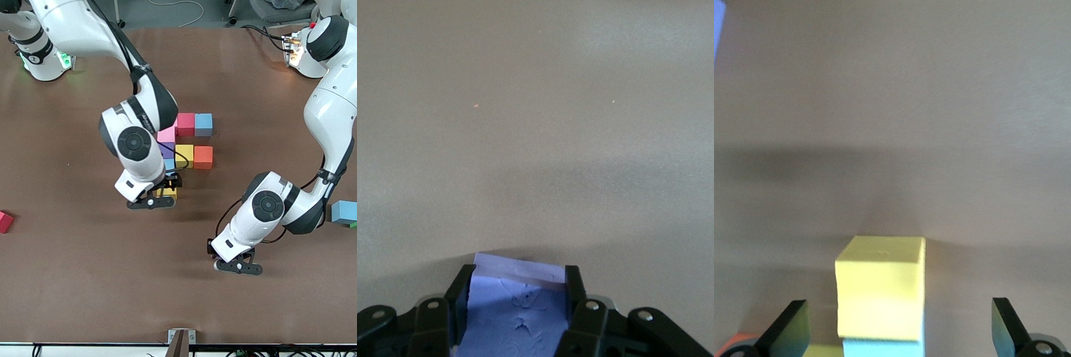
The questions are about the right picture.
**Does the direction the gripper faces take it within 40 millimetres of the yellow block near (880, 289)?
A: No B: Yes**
B

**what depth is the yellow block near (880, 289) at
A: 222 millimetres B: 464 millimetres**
A

